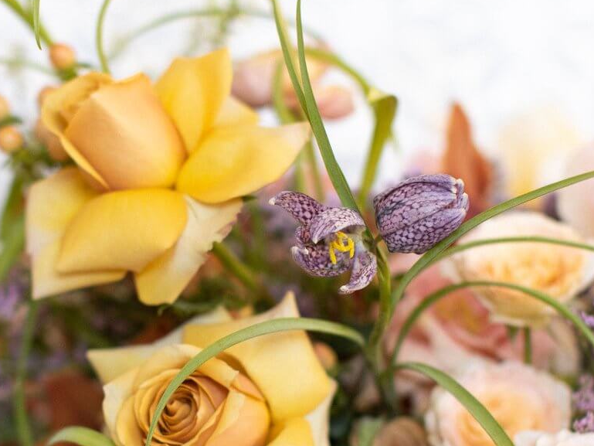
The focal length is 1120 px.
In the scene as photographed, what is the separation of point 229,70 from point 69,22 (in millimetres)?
424

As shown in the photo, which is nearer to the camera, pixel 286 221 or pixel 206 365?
pixel 206 365

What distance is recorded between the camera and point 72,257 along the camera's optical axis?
49 centimetres

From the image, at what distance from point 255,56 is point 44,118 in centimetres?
16

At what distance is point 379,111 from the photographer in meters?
0.50

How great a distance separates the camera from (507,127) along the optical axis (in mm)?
738

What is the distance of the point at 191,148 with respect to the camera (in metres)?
0.51

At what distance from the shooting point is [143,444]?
0.46 m

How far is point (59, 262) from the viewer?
0.50 m

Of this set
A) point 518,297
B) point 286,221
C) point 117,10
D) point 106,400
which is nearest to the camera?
point 106,400

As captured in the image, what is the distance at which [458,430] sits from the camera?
523 mm

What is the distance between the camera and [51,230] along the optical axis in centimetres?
51

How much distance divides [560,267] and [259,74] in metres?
0.19

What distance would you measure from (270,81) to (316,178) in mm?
60

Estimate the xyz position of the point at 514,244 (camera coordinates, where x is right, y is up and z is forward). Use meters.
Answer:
(0.10, -0.01, 0.56)

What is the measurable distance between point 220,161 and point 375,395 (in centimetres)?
18

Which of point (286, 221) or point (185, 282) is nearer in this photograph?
point (185, 282)

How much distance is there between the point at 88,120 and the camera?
18.8 inches

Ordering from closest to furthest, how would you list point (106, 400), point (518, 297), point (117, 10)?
point (106, 400)
point (518, 297)
point (117, 10)

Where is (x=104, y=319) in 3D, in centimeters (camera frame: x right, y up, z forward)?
(-12, -6, 67)

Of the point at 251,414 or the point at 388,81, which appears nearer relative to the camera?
the point at 251,414

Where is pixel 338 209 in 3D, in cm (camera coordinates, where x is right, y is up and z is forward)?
(1, 0, 41)

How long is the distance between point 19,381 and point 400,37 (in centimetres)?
51
